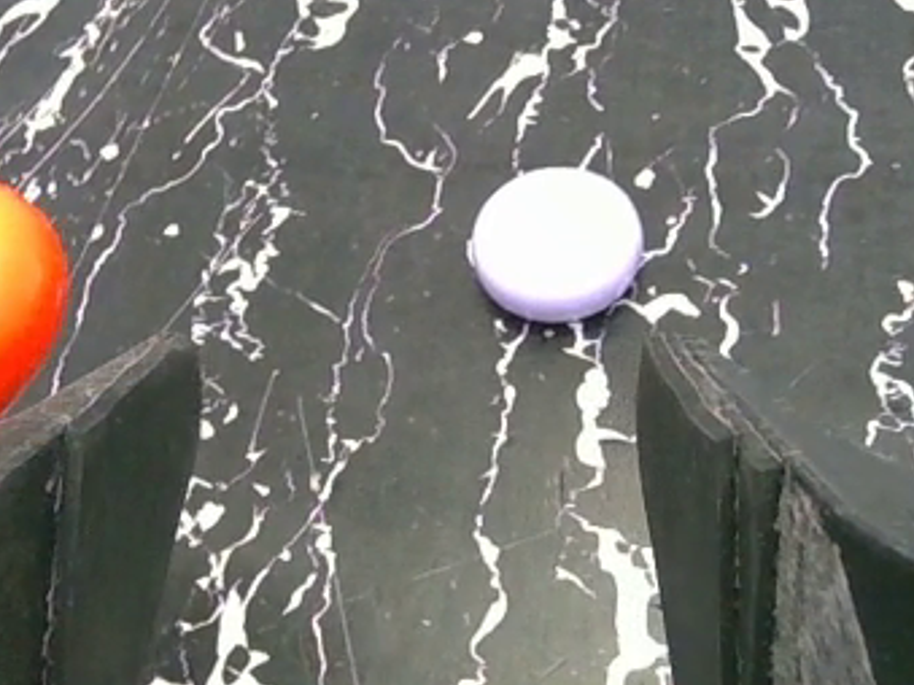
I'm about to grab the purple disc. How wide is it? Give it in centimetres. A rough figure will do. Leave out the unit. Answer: 5
